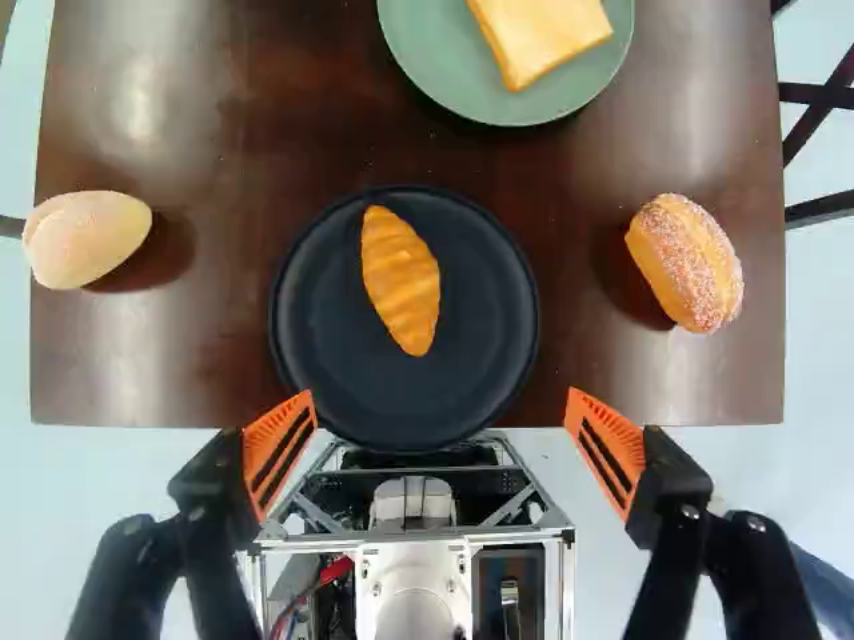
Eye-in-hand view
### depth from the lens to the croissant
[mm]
Approximately 275 mm

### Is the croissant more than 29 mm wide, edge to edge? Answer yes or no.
Yes

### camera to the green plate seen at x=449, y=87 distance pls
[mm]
Approximately 314 mm

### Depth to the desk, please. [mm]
Approximately 314 mm

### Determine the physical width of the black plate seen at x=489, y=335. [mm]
Approximately 256 mm

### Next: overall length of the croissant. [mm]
Approximately 126 mm

